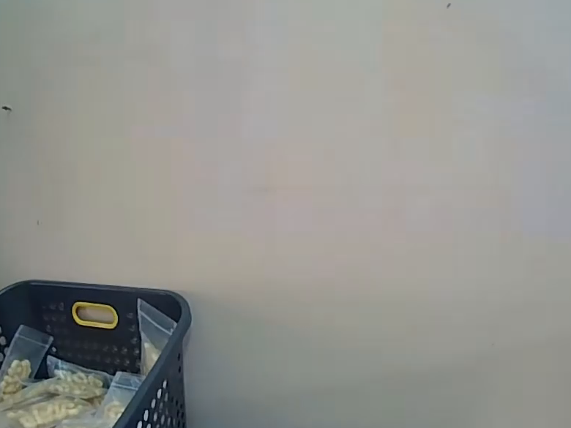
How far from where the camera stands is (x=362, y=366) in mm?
682

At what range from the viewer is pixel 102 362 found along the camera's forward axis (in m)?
0.725

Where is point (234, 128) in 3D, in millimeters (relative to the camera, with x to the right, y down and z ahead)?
(-73, -122, 627)

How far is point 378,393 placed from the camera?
67.9 centimetres

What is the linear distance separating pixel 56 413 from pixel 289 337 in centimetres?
39.4

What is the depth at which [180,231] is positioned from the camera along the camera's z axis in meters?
0.685

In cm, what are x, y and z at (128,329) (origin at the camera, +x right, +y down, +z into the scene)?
(-27.0, 18.7, 71.2)

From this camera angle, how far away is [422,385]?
0.668 meters

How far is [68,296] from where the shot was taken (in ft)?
2.363

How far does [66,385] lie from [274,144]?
20.57 inches

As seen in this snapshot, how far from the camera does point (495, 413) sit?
65.6 cm

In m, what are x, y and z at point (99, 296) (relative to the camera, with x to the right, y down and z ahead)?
(-0.320, 0.128, 0.710)

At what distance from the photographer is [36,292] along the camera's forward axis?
72.4cm

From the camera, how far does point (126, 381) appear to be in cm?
60.4
